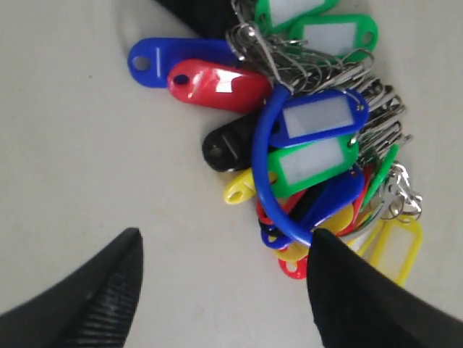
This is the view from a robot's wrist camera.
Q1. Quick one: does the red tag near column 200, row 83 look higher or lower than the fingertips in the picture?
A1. The red tag near column 200, row 83 is higher in the picture.

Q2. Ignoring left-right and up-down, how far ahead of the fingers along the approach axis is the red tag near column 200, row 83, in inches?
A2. Approx. 2.1in.

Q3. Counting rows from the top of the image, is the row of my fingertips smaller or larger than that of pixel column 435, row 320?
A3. The row number is smaller for the fingertips.

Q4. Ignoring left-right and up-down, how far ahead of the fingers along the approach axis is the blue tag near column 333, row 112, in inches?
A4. Approx. 2.2in.

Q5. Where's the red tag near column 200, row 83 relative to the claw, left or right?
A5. Pretty sure it's left.

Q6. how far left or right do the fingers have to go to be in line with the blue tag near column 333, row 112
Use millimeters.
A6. Around 47mm to the right.

